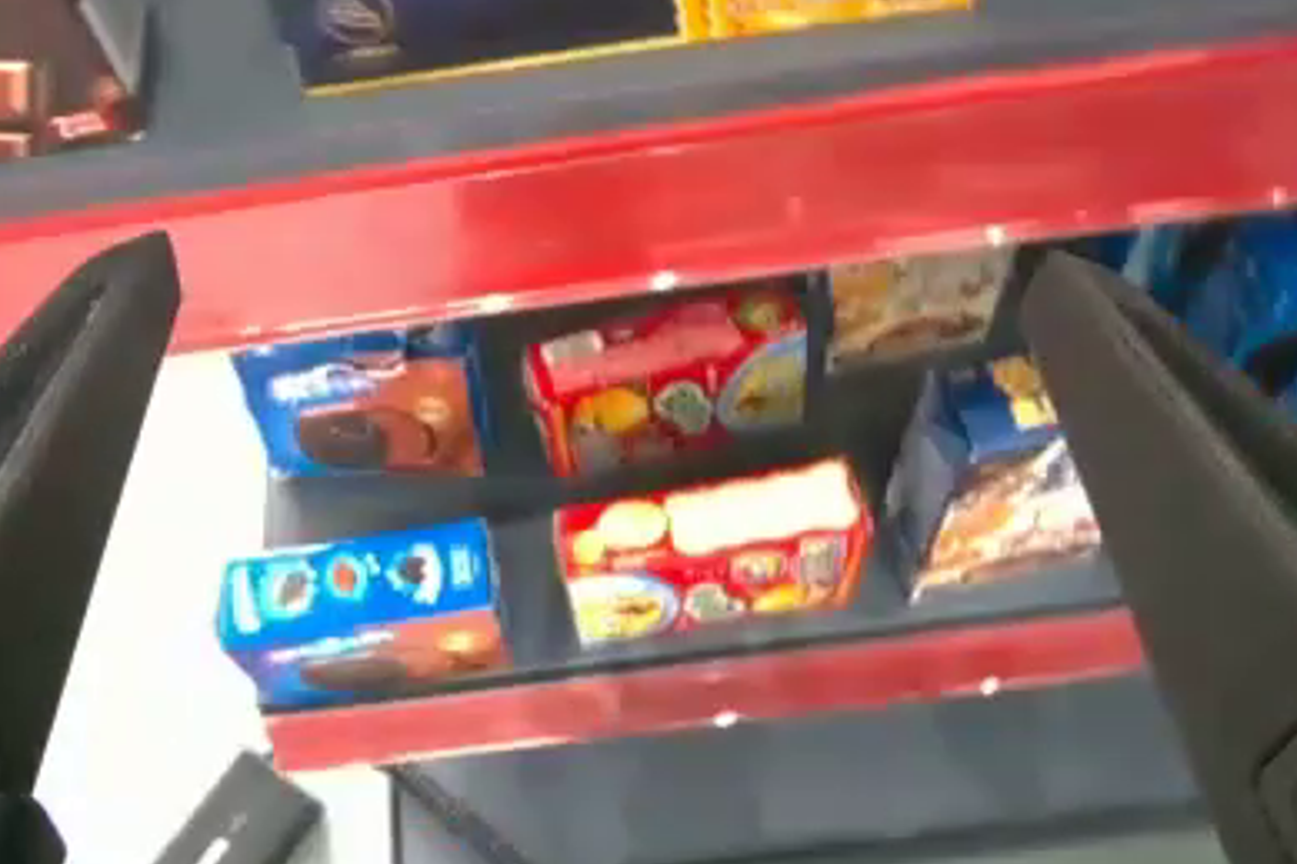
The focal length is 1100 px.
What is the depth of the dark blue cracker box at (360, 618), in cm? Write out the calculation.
Real span: about 13.6 cm
Edge pixels: (220, 643), (496, 595)
Apparent span = sqrt((496 - 220)^2 + (643 - 595)^2) = 280 px
Distance = focal length * real span / apparent span = 1100 * 13.6 / 280 = 53.4 cm
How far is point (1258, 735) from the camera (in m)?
0.085
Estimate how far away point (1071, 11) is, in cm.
25.0
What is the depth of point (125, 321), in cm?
10.8
